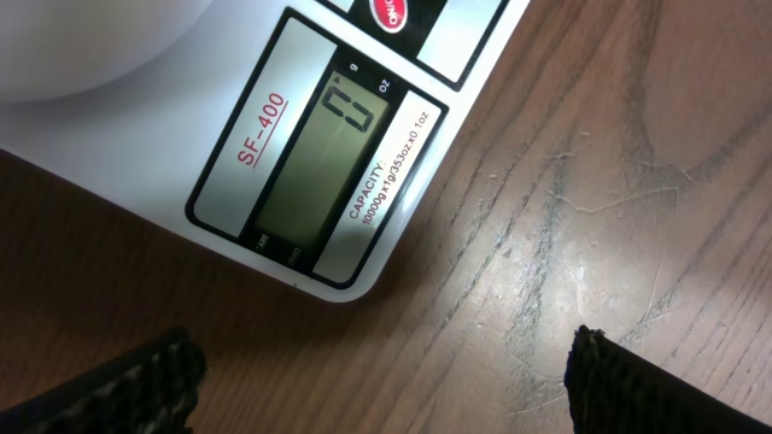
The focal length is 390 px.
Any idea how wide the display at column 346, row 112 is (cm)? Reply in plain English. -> Side to side, the width of the display at column 346, row 112 is about 1.9 centimetres.
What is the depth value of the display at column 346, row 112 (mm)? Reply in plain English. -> The display at column 346, row 112 appears at a camera distance of 119 millimetres.
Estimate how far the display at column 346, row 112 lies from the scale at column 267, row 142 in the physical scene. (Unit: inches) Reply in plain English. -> The Euclidean distance from the scale at column 267, row 142 to the display at column 346, row 112 measures 1.0 inches.
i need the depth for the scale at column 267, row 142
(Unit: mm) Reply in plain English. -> In this image, the depth of the scale at column 267, row 142 is roughly 116 millimetres.
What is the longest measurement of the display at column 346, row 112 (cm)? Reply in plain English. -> At its longest, the display at column 346, row 112 measures roughly 5.3 centimetres.
